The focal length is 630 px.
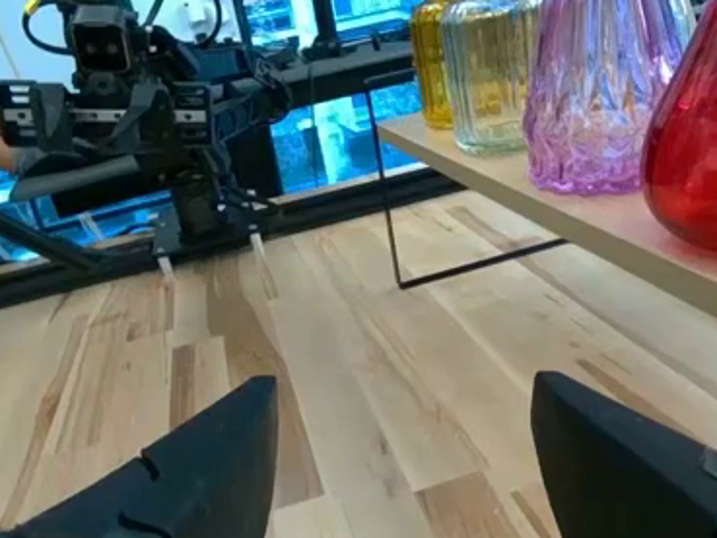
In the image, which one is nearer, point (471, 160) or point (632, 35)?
point (632, 35)

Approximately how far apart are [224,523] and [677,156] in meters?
0.17

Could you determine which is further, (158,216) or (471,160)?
(158,216)

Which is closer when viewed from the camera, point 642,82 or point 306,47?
point 642,82

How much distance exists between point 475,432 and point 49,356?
40.3 cm

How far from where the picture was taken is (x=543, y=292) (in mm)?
508

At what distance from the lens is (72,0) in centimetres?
55.3

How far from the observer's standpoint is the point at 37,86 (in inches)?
20.47

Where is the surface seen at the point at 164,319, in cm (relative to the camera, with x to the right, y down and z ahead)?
(-18.4, 4.8, 58.9)

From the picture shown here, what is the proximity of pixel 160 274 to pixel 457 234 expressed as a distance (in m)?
0.33

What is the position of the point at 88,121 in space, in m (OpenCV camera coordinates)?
(-0.238, -0.129, 0.551)

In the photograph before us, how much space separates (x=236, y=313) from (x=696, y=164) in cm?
45.0

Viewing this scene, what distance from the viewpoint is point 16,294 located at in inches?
27.80

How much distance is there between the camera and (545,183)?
0.28 metres

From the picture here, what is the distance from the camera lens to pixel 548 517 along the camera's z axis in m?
0.29

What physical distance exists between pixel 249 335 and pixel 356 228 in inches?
9.67

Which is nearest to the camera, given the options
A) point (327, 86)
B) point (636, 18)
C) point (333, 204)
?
point (636, 18)

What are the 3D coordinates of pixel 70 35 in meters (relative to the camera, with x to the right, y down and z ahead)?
(-0.248, -0.200, 0.540)

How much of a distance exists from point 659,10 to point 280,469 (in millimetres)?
293

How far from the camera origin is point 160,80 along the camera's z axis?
62.3cm

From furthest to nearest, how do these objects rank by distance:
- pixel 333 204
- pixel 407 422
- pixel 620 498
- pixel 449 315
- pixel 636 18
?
pixel 333 204, pixel 449 315, pixel 407 422, pixel 636 18, pixel 620 498

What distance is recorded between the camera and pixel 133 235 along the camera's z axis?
0.85 m

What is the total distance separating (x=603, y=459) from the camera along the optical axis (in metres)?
0.08
